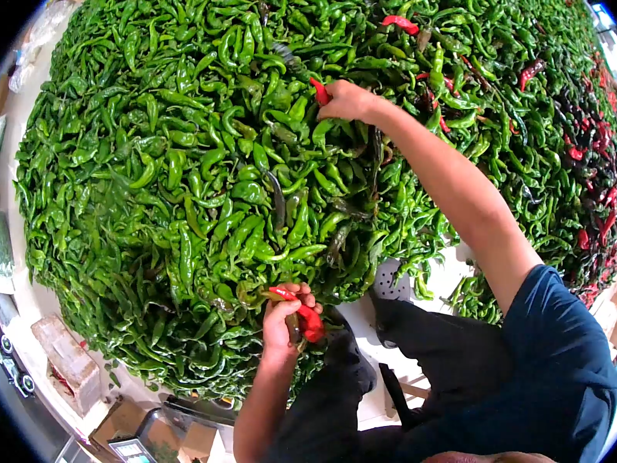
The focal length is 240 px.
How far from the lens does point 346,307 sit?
1.977 feet

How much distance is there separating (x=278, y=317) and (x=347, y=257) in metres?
0.224

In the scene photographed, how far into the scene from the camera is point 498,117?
0.360 m

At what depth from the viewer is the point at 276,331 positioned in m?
0.349

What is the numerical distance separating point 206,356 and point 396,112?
550 mm

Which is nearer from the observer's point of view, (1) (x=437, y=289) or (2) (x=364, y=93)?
(2) (x=364, y=93)

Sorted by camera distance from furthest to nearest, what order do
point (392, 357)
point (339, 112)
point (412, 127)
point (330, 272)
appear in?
1. point (392, 357)
2. point (330, 272)
3. point (339, 112)
4. point (412, 127)

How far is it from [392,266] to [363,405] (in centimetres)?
50.8

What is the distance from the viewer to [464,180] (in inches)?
10.09

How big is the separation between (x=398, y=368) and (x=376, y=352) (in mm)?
111

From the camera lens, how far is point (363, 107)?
0.320 meters

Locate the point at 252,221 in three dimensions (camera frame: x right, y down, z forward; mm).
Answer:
(-103, -18, 428)

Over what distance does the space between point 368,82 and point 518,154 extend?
15.75 inches

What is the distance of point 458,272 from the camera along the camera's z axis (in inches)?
22.91

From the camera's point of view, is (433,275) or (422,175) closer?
(422,175)

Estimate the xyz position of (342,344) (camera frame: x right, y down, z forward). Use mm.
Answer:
(84, 286, 547)

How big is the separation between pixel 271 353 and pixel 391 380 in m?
0.300

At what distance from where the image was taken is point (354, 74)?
1.302ft

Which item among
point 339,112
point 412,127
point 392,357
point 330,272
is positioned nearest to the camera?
point 412,127

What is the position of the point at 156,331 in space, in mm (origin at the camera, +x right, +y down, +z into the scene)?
(-287, 185, 347)

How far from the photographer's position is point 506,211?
226mm

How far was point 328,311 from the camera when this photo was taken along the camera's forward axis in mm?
608

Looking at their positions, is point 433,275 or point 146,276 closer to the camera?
point 146,276
